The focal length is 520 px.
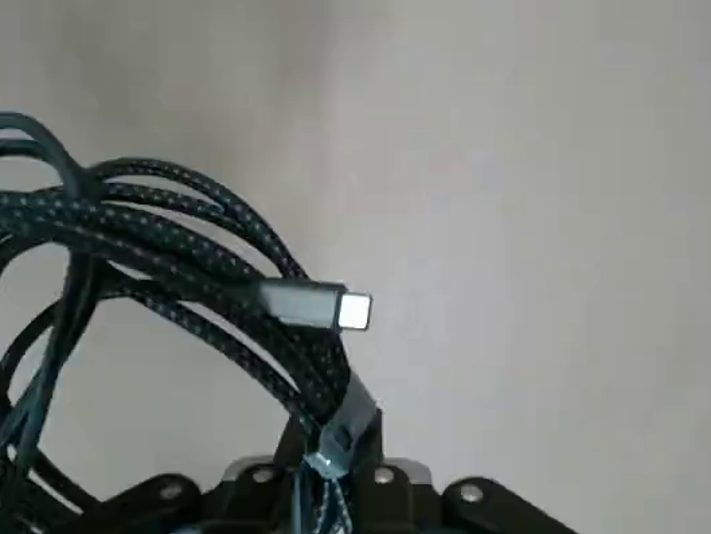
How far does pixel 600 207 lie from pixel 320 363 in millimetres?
296

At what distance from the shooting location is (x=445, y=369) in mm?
425

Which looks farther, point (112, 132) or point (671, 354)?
point (671, 354)

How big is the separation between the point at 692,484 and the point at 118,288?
0.536 meters

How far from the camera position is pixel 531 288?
39.5 centimetres

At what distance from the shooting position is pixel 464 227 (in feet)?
1.235

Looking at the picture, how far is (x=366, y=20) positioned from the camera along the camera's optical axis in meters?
0.321

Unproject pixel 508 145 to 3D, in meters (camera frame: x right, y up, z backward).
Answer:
(0.104, 0.082, -0.352)

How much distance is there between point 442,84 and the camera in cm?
33.7

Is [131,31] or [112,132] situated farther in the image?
[112,132]

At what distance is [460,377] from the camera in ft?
1.403

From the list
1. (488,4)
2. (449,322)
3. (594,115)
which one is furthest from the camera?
(449,322)

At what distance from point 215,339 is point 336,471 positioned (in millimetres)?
52

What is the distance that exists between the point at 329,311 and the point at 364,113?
0.232 m

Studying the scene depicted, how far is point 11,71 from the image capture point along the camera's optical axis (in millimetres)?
334

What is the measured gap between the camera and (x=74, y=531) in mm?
92

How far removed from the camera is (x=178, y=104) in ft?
1.123

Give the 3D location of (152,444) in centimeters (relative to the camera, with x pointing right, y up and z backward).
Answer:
(-16.9, -14.8, -43.7)

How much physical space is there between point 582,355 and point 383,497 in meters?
0.366

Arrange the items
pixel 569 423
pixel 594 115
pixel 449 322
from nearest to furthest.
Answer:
pixel 594 115 < pixel 449 322 < pixel 569 423

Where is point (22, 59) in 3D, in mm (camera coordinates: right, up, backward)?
(-211, 131, -331)

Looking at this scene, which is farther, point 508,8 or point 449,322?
point 449,322

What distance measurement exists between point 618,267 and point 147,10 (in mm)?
369
